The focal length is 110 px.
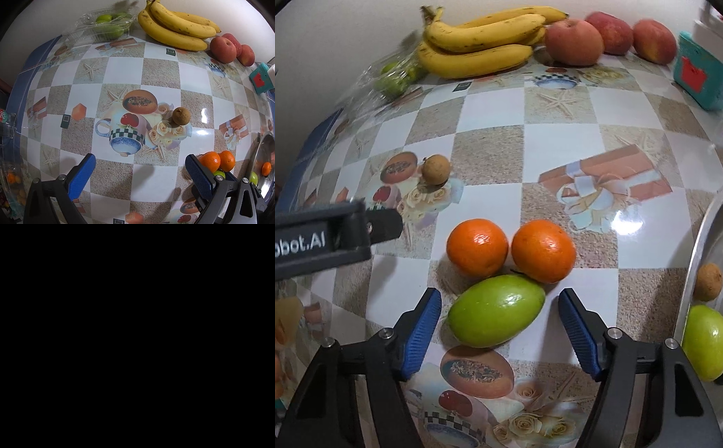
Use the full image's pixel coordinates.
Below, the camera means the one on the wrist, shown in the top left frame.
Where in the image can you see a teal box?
[261,77]

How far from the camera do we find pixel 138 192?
0.127 metres

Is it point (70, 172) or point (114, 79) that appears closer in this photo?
point (70, 172)

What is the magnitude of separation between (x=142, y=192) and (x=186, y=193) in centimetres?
7.1

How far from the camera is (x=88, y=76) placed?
0.601 feet

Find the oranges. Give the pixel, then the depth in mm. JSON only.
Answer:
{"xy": [210, 161], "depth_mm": 108}

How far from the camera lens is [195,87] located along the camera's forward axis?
171 mm

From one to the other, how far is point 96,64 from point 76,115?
0.106 metres

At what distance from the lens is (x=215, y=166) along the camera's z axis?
105 mm

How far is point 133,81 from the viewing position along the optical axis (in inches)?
6.93

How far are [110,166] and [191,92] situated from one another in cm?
17.6

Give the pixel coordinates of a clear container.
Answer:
(9, 174)

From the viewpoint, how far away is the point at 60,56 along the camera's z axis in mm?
214

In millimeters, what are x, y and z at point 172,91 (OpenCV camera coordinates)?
(57, -35, 170)

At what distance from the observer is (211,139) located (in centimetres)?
14.6

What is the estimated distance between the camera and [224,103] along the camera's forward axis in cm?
16.3

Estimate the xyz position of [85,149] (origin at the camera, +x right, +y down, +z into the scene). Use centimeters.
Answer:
(-8.3, 5.7, 14.8)

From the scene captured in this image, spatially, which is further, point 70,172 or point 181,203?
point 181,203

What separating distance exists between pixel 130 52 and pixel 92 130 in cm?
16.3

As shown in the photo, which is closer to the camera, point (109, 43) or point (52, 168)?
point (52, 168)
